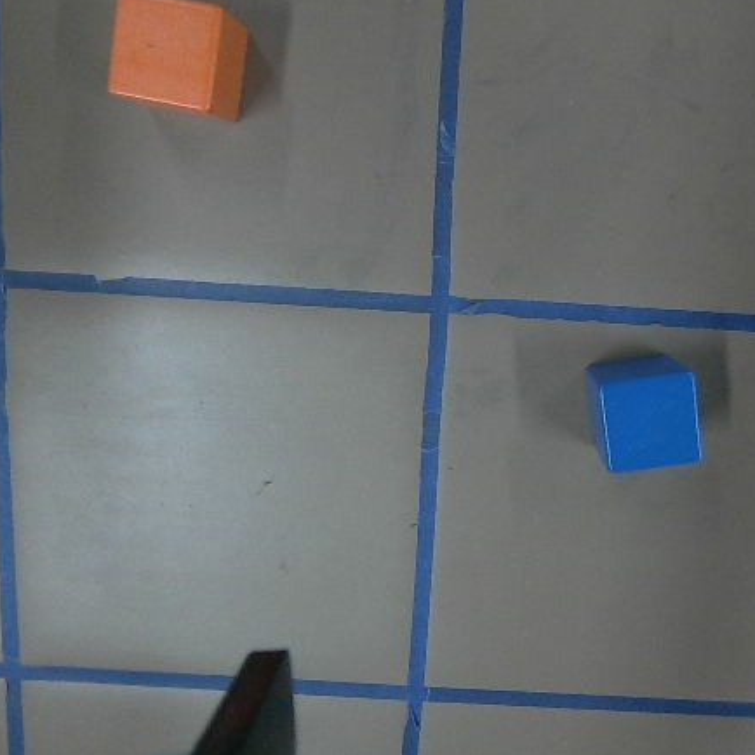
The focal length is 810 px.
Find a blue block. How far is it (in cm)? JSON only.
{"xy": [646, 423], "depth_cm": 41.1}
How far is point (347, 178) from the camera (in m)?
0.435
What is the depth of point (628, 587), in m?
0.480
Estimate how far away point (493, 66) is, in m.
0.426
